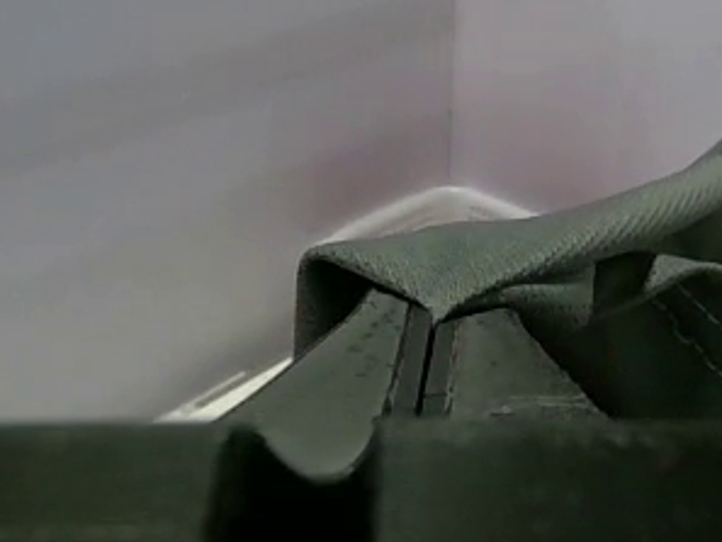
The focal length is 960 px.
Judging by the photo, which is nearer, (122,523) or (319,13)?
(122,523)

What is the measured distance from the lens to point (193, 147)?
972 mm

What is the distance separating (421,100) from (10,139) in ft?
1.67

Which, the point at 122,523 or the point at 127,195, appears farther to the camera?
the point at 127,195

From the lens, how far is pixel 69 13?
0.83m

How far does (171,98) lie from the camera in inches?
36.63

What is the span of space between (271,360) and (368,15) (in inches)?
16.61

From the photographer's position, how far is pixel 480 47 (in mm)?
1148

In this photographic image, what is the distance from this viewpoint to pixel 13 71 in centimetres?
81.5

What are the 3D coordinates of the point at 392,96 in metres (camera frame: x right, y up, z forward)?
(0.038, 0.210, 1.138)

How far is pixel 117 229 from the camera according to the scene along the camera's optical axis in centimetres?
95.0

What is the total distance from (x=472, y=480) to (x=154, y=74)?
2.998 ft

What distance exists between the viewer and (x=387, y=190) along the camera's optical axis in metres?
1.20

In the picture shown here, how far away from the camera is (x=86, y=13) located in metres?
0.84

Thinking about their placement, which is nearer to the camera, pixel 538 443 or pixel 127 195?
pixel 538 443

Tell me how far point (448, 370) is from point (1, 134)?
80.9cm

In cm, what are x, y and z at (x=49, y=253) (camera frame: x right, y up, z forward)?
(-27.9, 1.8, 91.0)

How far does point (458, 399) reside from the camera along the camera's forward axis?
0.09 metres

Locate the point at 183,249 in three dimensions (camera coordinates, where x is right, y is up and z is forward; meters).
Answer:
(-0.179, 0.025, 1.014)

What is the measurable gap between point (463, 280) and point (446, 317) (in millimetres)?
15

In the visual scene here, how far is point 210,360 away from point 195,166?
0.24 metres
